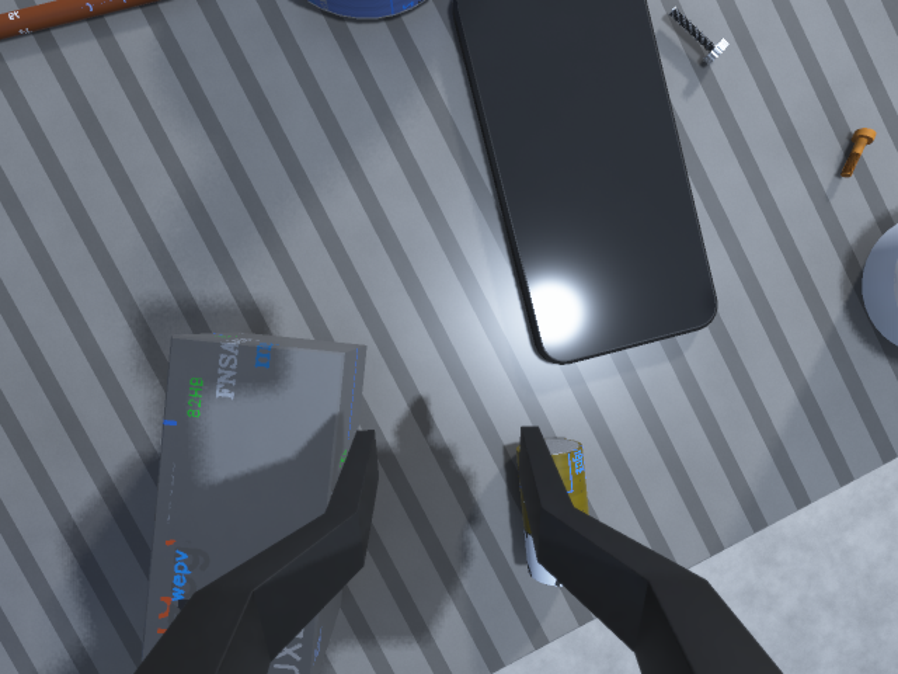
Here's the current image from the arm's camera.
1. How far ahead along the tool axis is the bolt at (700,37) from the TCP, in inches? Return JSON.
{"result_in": 5.3}
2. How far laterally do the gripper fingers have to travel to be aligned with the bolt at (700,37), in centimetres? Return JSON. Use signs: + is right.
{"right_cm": 10.5}
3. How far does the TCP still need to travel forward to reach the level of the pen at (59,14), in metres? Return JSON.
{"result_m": 0.131}
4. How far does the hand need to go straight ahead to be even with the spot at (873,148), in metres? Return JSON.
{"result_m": 0.126}
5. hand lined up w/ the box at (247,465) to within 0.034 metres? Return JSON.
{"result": false}
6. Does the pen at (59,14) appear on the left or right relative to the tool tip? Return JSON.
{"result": "left"}
